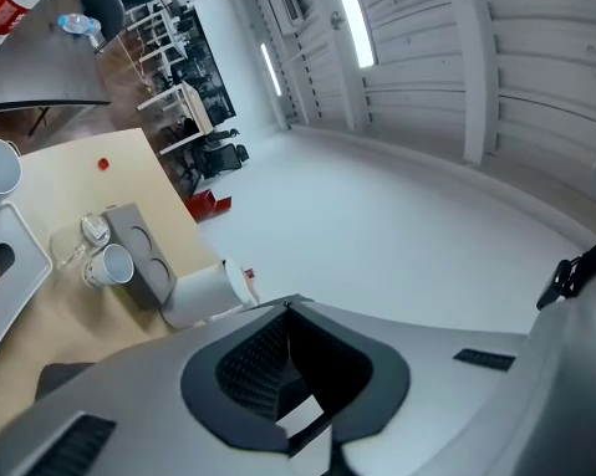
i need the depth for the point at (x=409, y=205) ~1.2 m
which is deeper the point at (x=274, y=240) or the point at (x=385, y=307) The point at (x=274, y=240)
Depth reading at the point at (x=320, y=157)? ~2.4 m
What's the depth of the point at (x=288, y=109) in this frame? ~4.1 m
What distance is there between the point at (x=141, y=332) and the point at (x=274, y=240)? ~1.1 m
